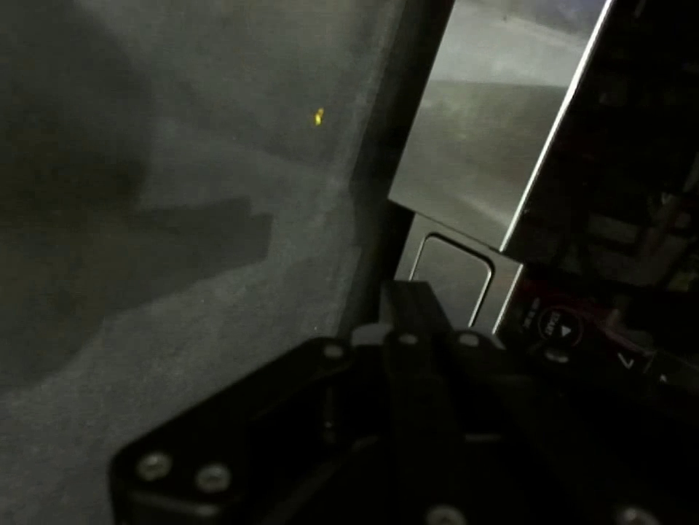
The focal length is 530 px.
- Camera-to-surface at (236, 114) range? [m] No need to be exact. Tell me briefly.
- I'd estimate 0.18 m.
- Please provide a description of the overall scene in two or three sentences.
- A black mechanical gripper is positioned in front of an appliance with a silver, metallic-looking front and a glossy dark panel. To the left is a dark grey surface with shadows cast across it and a small yellow speck. The lighting is dim.
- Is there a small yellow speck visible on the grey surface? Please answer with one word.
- Yes
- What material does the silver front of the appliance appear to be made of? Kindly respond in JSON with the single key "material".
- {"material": "metal"}
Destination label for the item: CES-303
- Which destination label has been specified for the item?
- CES-303
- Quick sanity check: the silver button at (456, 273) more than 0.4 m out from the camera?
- No.
